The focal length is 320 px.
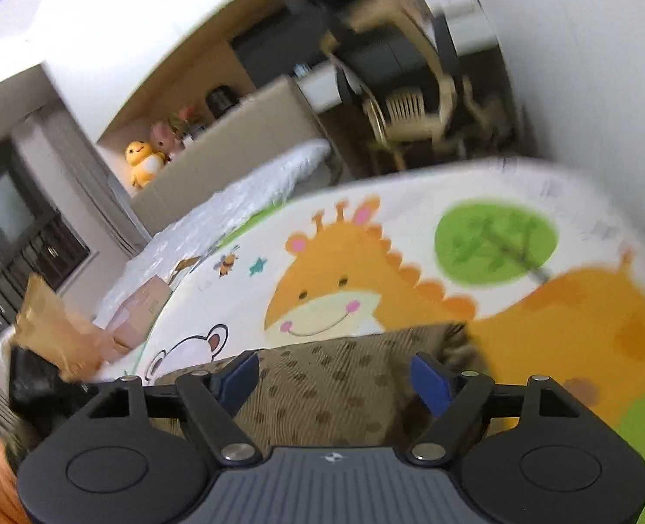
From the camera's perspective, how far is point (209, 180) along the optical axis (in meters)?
1.71

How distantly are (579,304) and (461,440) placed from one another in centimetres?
22.7

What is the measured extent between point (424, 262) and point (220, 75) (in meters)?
2.02

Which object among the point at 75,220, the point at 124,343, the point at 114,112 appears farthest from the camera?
the point at 75,220

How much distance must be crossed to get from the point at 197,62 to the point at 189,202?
954mm

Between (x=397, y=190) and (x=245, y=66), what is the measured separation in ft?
5.35

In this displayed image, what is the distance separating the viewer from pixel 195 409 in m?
0.07

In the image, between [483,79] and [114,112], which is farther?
[114,112]

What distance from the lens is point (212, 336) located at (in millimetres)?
482

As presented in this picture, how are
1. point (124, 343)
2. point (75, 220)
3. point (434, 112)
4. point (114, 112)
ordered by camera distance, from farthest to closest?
point (75, 220) > point (114, 112) > point (434, 112) > point (124, 343)

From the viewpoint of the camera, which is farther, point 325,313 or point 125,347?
point 125,347

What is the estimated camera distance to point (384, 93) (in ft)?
3.90

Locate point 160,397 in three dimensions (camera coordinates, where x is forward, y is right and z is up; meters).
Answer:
(0.081, -0.048, -0.038)

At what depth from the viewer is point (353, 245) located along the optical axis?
0.46 m

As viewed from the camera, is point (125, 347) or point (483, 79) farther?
point (483, 79)

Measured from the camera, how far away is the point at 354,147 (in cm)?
164.4

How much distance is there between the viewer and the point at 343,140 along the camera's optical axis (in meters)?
1.57

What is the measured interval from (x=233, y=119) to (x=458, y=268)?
57.61 inches

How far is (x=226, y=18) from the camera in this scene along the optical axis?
132.8cm

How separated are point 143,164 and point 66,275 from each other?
1221 millimetres

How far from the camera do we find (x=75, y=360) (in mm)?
653

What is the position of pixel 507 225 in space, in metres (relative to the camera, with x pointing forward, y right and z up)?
(0.322, 0.206, 0.044)

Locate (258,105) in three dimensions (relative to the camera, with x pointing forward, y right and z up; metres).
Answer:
(1.382, -0.299, 0.731)
